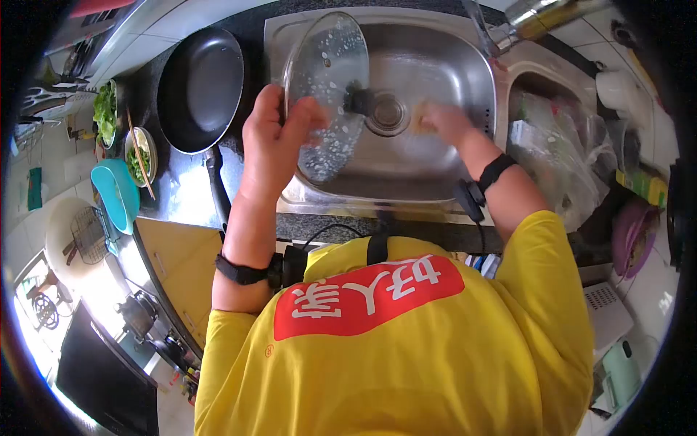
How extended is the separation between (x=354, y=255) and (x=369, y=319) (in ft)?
0.421

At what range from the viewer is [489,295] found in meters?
0.157

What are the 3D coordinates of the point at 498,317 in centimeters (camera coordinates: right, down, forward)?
(12.3, 8.2, 13.5)

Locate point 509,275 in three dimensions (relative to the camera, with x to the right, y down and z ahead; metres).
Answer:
(0.171, 0.062, 0.182)

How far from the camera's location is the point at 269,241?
230 mm

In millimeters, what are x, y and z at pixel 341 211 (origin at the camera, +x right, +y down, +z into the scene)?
(-7, -9, 421)

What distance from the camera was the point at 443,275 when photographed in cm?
19.3

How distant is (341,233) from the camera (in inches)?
17.38

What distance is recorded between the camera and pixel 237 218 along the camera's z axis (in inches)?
8.56

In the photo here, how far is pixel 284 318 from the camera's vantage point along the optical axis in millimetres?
201

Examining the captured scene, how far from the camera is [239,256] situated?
227mm

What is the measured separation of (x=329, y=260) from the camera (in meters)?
0.331

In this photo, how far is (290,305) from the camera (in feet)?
0.703
